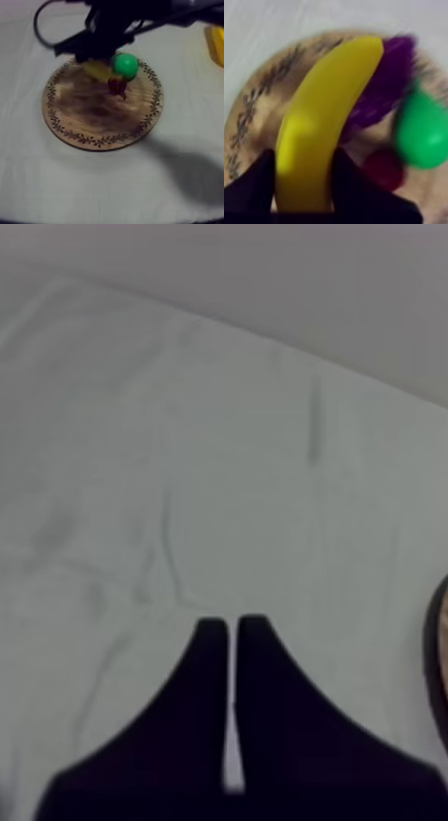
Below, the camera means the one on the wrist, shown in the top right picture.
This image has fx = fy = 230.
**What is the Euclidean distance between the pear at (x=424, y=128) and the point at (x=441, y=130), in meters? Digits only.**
0.015

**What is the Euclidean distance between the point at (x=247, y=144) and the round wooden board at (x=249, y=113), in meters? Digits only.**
0.036

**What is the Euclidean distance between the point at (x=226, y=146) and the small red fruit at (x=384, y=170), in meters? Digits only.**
0.176

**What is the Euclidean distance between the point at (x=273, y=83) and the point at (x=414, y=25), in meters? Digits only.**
0.177

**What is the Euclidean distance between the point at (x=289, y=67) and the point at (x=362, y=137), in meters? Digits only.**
0.110

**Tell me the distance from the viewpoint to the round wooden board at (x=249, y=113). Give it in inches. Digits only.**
9.8

